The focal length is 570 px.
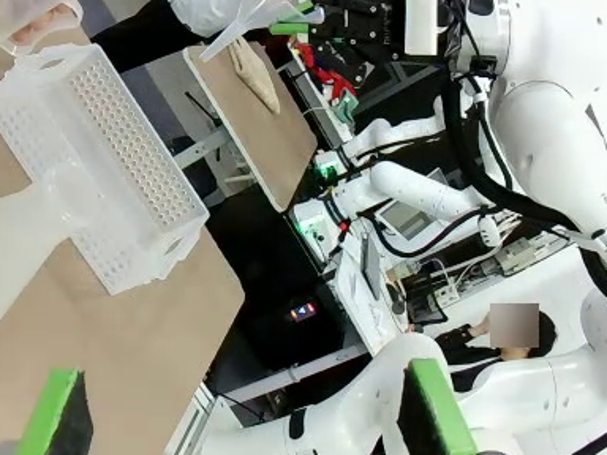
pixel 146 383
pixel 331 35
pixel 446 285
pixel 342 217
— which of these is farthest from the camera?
pixel 446 285

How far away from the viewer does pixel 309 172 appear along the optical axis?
7.782 ft

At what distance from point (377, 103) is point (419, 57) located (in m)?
4.254

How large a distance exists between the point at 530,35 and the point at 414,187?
4.116 feet

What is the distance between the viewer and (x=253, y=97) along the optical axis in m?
2.045

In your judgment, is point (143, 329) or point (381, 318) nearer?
point (143, 329)

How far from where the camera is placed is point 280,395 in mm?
2665

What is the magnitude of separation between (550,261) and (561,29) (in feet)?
14.030

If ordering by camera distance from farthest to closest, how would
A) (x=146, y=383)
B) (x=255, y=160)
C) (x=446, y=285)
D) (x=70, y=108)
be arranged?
(x=446, y=285)
(x=255, y=160)
(x=70, y=108)
(x=146, y=383)

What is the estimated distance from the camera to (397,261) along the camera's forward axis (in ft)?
9.412

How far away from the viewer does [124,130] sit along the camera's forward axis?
745mm

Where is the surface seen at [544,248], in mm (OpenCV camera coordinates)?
(1994, 178, 4442)

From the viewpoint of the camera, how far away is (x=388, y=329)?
217.8 cm

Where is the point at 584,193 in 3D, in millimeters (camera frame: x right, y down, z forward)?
(261, -30, 488)

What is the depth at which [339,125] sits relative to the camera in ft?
12.262

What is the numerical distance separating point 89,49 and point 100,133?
12.0 cm

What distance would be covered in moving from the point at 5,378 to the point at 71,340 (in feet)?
0.337

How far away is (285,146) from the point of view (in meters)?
2.106

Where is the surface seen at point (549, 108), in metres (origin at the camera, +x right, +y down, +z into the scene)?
(0.230, -0.109, 0.490)

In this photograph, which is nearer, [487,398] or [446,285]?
[487,398]

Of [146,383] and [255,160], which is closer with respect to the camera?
[146,383]

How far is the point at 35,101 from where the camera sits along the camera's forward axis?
537 millimetres

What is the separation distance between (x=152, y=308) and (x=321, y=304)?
2.113 meters
